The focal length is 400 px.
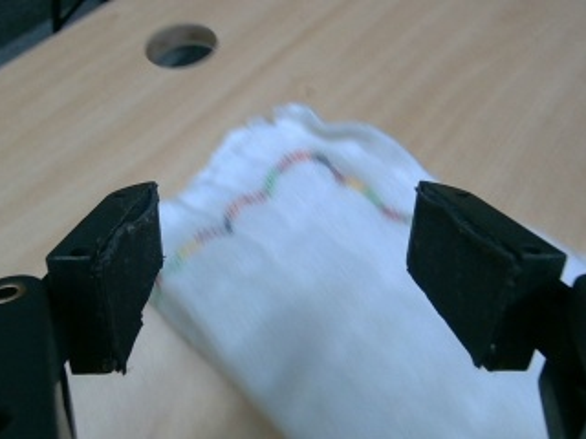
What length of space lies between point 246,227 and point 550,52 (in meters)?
0.23

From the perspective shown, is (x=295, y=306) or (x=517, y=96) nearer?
(x=295, y=306)

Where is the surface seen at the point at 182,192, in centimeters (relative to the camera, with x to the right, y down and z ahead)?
(-5.8, -1.4, 20.3)

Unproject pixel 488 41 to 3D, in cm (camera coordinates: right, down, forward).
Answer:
(12.8, -11.8, 27.1)

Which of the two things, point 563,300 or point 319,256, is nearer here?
point 563,300

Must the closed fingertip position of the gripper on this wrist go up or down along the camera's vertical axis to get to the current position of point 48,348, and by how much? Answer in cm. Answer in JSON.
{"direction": "down", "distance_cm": 1.7}

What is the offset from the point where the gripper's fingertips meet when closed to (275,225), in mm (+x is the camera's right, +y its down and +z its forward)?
(-9, 1, 82)

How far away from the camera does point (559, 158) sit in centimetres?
21.9

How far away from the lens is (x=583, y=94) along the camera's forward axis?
0.25 metres

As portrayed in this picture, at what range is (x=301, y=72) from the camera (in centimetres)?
25.4

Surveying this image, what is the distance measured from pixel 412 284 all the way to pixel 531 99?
146 mm

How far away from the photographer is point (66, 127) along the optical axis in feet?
0.75

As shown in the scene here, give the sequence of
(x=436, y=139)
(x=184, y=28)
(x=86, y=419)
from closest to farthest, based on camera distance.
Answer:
(x=86, y=419) < (x=436, y=139) < (x=184, y=28)

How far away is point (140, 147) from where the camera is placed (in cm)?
22.0

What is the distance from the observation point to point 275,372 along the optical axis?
0.521 feet

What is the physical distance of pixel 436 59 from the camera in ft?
0.86

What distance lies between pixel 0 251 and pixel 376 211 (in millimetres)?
186

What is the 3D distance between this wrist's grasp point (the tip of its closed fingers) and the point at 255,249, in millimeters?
78

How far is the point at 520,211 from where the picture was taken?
202mm

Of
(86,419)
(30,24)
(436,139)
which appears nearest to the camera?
(86,419)

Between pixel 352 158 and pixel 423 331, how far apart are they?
96 millimetres

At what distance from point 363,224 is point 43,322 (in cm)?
15.6

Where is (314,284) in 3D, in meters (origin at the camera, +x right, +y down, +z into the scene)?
(0.009, 0.029, 0.179)

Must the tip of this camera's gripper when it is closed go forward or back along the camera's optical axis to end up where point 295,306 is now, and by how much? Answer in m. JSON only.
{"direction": "forward", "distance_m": 0.061}

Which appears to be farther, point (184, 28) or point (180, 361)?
point (184, 28)

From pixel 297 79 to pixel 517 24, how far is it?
0.520ft

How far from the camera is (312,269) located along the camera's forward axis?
183mm
